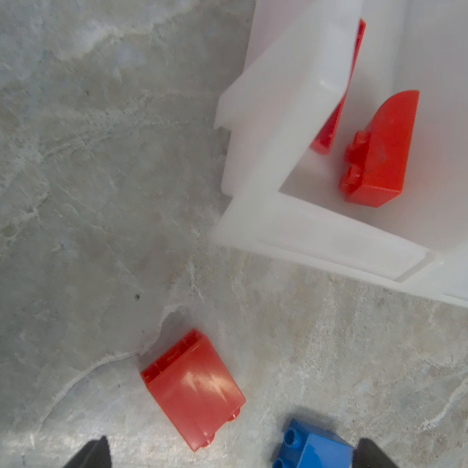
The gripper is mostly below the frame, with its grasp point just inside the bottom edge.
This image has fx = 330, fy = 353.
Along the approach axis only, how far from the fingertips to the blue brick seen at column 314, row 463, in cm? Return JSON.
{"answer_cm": 5}

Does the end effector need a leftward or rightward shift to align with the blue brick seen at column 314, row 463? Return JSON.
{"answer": "right"}

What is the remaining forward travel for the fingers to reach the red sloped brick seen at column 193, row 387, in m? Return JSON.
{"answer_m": 0.04}

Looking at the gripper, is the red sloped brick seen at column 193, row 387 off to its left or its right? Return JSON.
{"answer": "left"}

